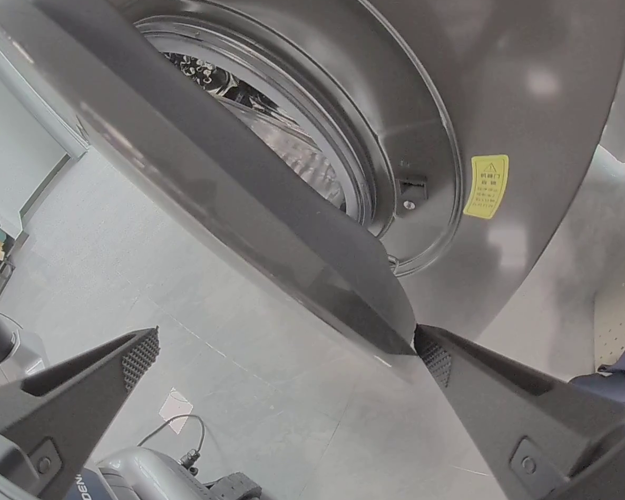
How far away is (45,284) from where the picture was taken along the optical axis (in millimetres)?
1250

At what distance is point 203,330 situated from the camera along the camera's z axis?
0.746m

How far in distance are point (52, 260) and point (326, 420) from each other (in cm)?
191.7

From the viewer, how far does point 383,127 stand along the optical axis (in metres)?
0.141

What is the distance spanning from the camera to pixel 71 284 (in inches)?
44.49

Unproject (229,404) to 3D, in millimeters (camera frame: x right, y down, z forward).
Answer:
(-187, 380, 617)

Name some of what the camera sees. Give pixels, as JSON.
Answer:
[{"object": "drum", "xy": [267, 117]}]

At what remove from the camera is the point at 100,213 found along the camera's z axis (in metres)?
1.384

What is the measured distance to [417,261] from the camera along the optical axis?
26.0 centimetres

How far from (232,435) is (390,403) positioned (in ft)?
1.169

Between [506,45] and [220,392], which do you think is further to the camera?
[220,392]

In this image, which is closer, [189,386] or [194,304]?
[189,386]

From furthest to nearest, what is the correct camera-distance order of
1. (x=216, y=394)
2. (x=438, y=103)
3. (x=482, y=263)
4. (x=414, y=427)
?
1. (x=216, y=394)
2. (x=414, y=427)
3. (x=482, y=263)
4. (x=438, y=103)

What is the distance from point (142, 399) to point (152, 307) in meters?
0.307

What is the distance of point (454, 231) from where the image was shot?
19.1cm

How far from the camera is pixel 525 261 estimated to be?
18.4 cm

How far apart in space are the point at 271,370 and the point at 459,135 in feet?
2.084

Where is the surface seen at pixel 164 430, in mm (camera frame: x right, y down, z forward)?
(-374, 504, 624)
